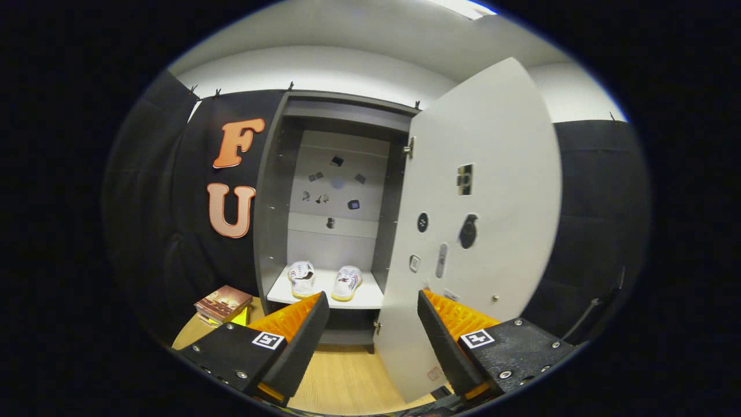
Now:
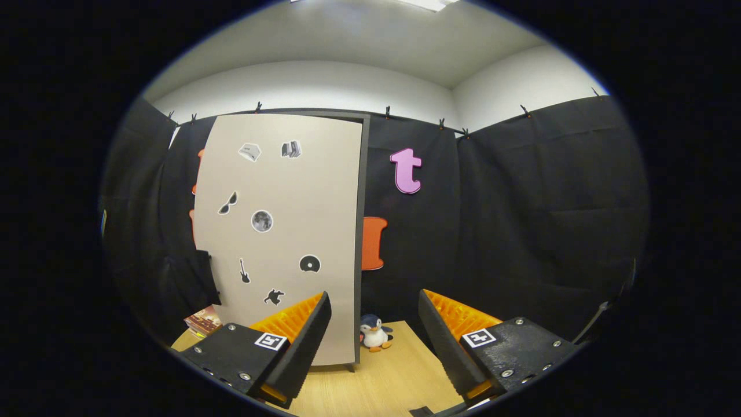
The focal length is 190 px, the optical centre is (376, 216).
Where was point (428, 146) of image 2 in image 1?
hidden
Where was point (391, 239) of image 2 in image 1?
hidden
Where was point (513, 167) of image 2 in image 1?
hidden
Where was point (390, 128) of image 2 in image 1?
hidden
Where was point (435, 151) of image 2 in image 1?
hidden
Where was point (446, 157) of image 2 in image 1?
hidden
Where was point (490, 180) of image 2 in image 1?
hidden
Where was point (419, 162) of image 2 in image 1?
hidden
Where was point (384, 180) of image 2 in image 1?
hidden
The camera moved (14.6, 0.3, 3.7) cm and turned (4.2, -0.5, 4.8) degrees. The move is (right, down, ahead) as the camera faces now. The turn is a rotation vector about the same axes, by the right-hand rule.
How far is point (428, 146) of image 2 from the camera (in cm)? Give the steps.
Same point in image 1: hidden, so can't triangulate
Depth by eye ≈ 102.7 cm
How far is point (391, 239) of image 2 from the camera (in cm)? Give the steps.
Same point in image 1: hidden, so can't triangulate
Depth by eye ≈ 92.4 cm
